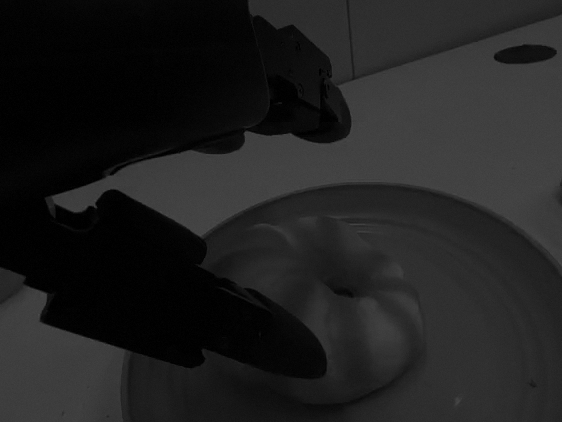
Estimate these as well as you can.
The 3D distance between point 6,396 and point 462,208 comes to 0.246 meters.
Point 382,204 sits 0.213 meters from the camera.
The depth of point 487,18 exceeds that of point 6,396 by 0.196 meters.
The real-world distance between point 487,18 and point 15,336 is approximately 0.476 meters.
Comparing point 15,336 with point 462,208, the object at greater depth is point 15,336.
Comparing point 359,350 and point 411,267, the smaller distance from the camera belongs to point 359,350.
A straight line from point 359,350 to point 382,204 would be 0.097 meters long.
